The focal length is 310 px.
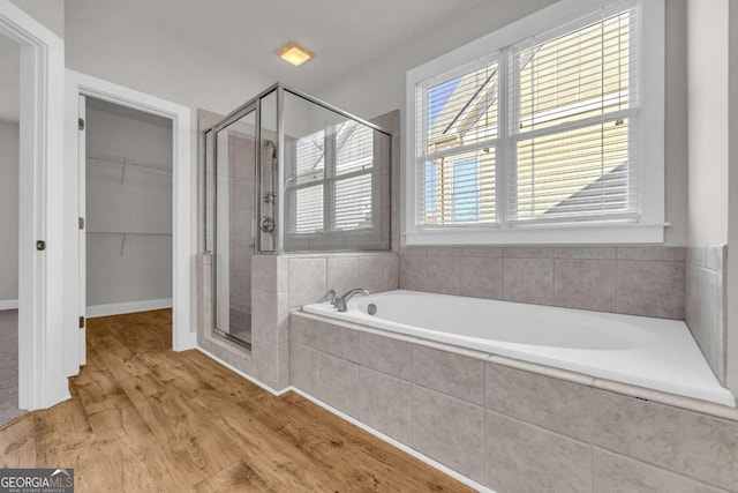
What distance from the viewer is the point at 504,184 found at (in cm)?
205

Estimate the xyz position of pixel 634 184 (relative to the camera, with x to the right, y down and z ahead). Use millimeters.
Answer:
(1383, -324, 1606)

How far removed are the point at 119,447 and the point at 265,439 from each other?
596 millimetres

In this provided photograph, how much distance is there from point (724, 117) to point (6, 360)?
394 cm

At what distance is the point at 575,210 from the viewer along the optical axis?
177 centimetres

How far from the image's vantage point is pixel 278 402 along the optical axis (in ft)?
5.57

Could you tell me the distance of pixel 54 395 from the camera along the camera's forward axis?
1.63 m

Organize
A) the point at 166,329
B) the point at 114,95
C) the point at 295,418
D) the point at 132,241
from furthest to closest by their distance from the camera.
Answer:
the point at 132,241 → the point at 166,329 → the point at 114,95 → the point at 295,418

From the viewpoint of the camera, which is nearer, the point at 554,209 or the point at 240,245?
the point at 554,209

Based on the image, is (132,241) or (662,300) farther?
(132,241)

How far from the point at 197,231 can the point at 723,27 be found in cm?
306

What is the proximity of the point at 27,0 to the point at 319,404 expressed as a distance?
250 centimetres

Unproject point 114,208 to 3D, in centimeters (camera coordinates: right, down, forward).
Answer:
(-320, -48, 388)

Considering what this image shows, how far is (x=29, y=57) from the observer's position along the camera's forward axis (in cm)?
157

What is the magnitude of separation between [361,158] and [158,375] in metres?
2.10

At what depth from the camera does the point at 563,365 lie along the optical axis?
95 cm

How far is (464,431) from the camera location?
1.12 metres

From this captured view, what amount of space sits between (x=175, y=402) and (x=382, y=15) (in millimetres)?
2886

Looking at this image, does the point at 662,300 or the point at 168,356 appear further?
the point at 168,356

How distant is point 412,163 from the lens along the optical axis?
8.29 ft

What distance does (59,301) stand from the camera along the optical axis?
169cm

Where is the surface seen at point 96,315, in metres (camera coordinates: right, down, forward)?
(-3.24, 0.82, 3.67)

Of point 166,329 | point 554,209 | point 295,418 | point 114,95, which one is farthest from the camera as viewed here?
point 166,329
